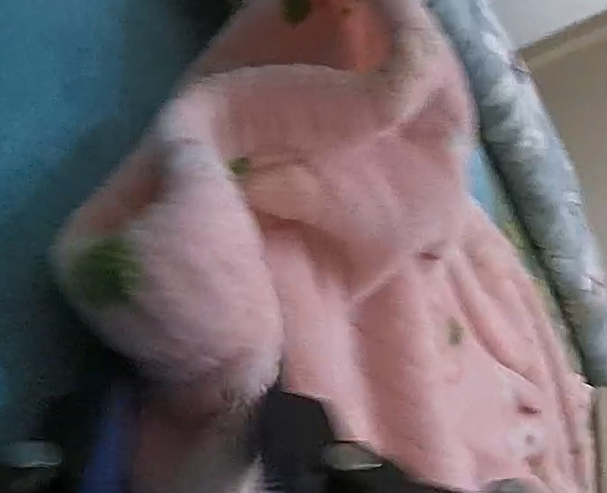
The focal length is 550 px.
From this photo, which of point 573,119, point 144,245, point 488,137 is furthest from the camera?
point 573,119

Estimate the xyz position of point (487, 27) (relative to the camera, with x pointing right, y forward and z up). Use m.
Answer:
(0.231, 0.599, 0.251)

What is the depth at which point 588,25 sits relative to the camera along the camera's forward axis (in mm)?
3057

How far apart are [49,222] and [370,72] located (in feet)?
0.306

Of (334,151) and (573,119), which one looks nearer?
(334,151)

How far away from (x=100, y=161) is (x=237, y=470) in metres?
0.088

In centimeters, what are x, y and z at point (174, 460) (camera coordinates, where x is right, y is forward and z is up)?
(-2.4, 10.1, -4.3)

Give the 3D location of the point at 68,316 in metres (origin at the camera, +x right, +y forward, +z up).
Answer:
(-0.053, 0.118, -0.017)

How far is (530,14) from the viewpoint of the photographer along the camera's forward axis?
1783 millimetres

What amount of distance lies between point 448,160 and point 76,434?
14.3 cm

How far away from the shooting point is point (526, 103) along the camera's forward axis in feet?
2.122

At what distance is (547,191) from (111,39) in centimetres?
68.5

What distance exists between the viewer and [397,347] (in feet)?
0.643

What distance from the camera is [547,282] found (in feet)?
2.671

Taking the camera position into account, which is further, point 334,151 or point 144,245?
point 334,151

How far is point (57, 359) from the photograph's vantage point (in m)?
0.112

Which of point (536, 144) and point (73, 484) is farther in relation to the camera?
point (536, 144)

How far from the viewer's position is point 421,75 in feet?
0.477

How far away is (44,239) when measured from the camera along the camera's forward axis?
0.386 ft

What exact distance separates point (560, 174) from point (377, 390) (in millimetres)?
734

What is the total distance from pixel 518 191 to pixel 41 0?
26.54 inches

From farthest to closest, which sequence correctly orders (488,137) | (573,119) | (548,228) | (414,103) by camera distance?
(573,119) > (548,228) > (488,137) > (414,103)

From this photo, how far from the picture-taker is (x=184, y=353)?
9.7 centimetres
